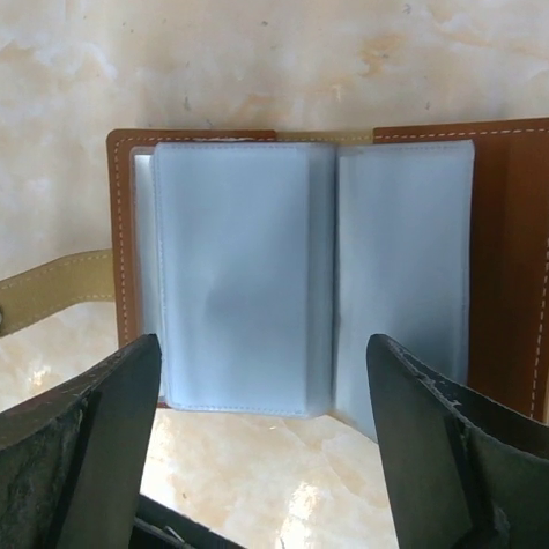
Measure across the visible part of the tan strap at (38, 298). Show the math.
Physical span ≈ 1.8 cm
Edge pixels: (29, 270), (45, 317)
Apparent span = √((45 - 29)² + (317 - 270)²) = 50 px
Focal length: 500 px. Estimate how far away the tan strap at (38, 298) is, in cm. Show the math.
Depth = focal length × physical span / apparent span = 500 × 1.8 / 50 = 18.0 cm
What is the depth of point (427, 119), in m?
0.160
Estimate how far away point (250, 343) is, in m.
0.163
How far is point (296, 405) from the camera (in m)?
0.166
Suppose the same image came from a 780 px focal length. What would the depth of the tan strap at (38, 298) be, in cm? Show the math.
Depth = focal length × physical span / apparent span = 780 × 1.8 / 50 = 28.1 cm
